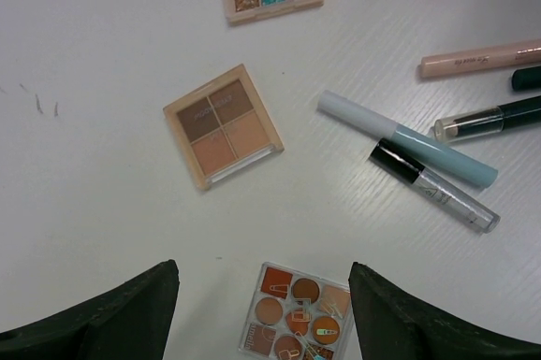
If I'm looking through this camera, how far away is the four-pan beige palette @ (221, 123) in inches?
approx. 10.3 inches
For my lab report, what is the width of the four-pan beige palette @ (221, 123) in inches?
approx. 2.7 inches
